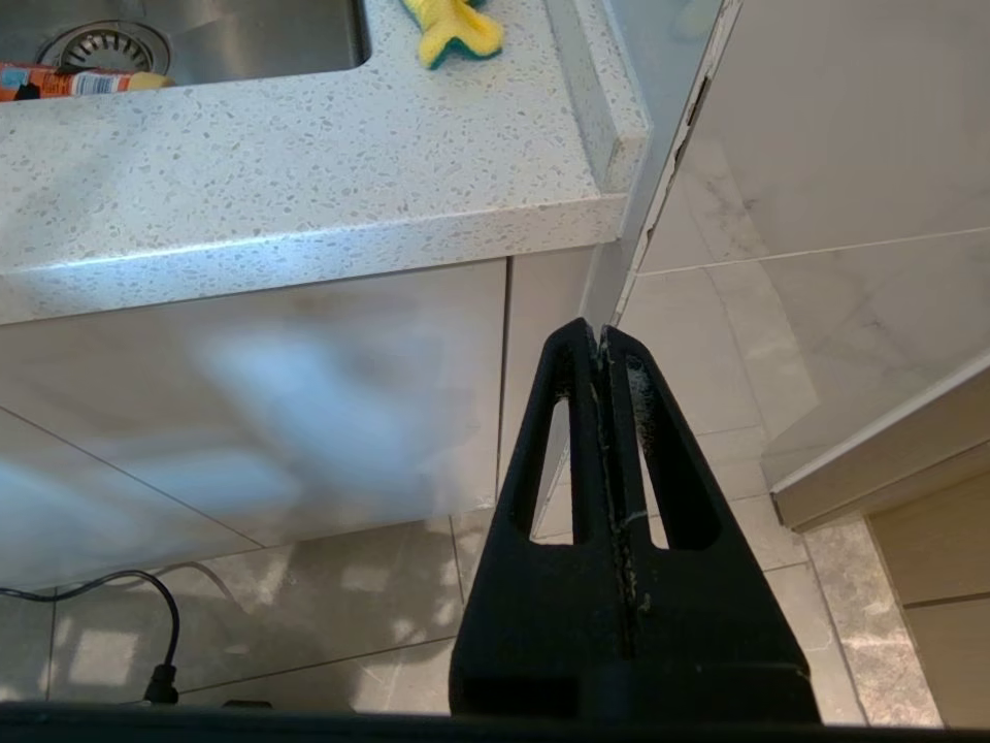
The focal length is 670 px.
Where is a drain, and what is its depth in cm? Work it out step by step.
Position in the image: (114, 44)
Endpoints: (54, 41), (167, 49)
Size in the image = √((167 − 54)² + (49 − 41)²) = 113 px
Actual size ≈ 11.1 cm
Depth = focal length × actual size / size in the image = 670 × 11.1 / 113 = 65.8 cm
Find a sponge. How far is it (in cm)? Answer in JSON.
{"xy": [468, 32], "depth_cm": 34.5}
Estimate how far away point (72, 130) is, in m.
0.33
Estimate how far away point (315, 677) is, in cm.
103.0
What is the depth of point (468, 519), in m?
1.08
